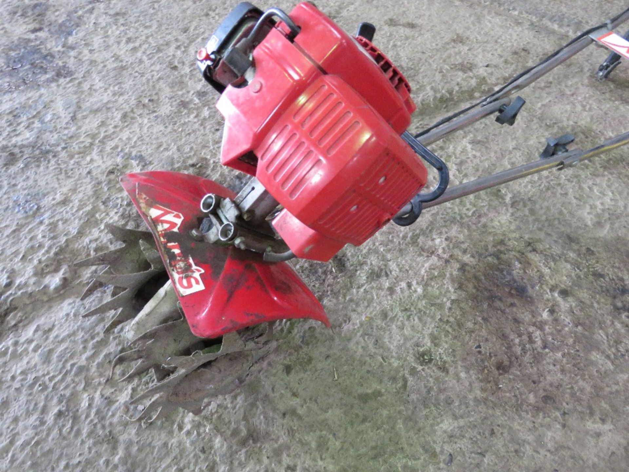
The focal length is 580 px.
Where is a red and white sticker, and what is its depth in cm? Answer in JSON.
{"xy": [173, 251], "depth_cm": 66.8}
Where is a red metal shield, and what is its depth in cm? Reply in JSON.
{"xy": [215, 267], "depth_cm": 67.6}
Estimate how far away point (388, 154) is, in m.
0.550
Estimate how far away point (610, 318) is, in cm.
83.5
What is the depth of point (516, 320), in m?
0.834
